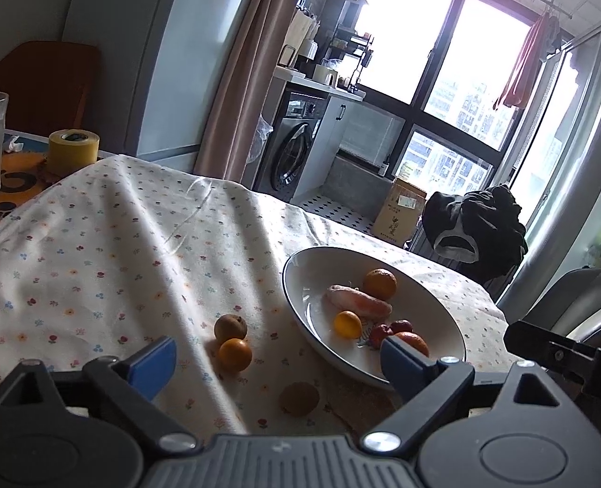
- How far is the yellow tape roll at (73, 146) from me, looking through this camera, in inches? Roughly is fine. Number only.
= 15
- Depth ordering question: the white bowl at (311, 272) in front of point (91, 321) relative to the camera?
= No
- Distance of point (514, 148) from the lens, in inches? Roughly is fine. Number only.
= 86
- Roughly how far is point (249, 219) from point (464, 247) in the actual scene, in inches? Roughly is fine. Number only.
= 39
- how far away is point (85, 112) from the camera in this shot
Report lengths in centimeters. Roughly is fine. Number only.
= 89
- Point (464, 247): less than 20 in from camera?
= No
